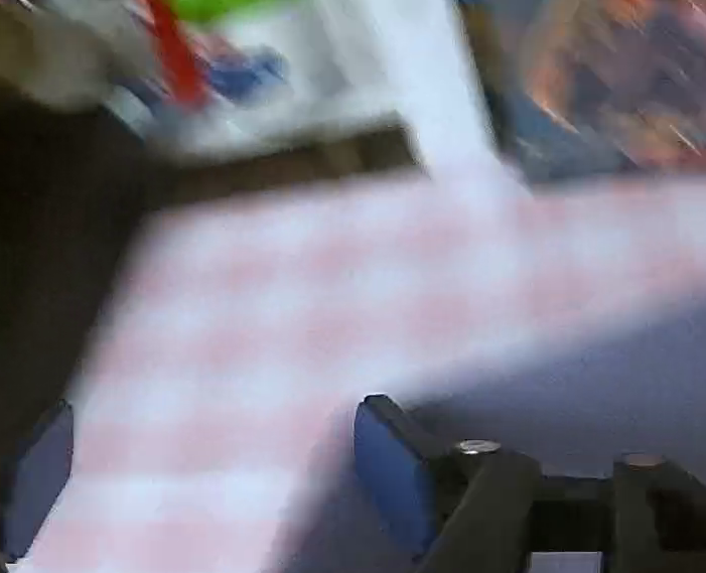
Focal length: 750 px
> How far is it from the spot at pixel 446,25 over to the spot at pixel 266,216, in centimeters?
14.9
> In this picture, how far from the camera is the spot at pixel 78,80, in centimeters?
46.7
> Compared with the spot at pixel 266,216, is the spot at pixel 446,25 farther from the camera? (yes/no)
no
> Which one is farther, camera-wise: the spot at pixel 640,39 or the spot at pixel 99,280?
spot at pixel 99,280
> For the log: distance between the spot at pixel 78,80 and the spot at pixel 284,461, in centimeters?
30.9
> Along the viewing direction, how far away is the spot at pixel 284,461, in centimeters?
30.2
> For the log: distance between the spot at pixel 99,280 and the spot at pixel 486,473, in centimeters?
33.7
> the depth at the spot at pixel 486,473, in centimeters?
9.7
